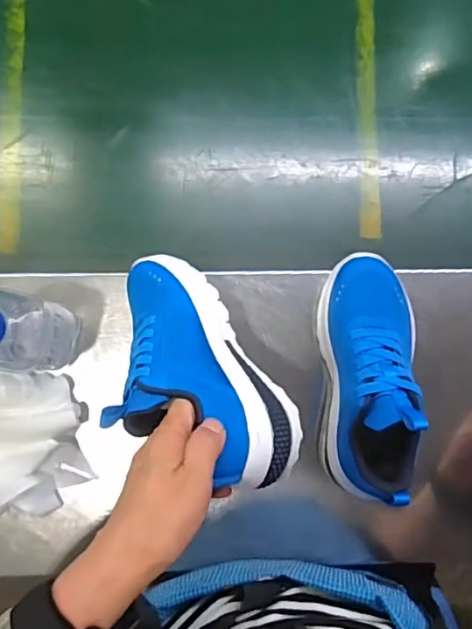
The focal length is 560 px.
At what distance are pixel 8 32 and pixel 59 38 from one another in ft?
0.160

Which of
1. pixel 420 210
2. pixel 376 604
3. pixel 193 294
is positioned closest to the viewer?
pixel 376 604

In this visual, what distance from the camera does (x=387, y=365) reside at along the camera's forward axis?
0.434m

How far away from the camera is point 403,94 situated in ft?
1.854

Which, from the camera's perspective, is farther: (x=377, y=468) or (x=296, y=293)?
(x=296, y=293)

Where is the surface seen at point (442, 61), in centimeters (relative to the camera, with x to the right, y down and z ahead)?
(21.1, -25.7, 56.9)

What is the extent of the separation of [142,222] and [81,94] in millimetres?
139

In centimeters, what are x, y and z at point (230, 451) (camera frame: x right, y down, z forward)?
(-0.3, 8.9, 36.1)

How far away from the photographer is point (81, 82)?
0.552 m

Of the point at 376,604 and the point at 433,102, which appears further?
the point at 433,102

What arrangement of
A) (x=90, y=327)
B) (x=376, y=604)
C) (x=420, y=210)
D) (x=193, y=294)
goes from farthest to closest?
(x=420, y=210) → (x=90, y=327) → (x=193, y=294) → (x=376, y=604)

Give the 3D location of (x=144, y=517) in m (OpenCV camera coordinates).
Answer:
(-0.048, 0.106, 0.291)

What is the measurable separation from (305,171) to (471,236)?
185 mm

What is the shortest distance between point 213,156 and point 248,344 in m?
0.190

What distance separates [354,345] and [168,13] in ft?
1.249

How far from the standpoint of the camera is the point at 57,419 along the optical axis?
0.465 m

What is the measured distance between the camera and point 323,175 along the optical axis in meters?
0.553

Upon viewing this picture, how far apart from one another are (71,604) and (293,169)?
420 mm

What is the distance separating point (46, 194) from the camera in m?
0.539

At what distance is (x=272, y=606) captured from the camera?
37.7cm

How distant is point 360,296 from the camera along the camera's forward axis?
46.0 cm

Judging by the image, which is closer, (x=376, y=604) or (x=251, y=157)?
(x=376, y=604)

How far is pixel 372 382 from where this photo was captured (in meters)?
0.424
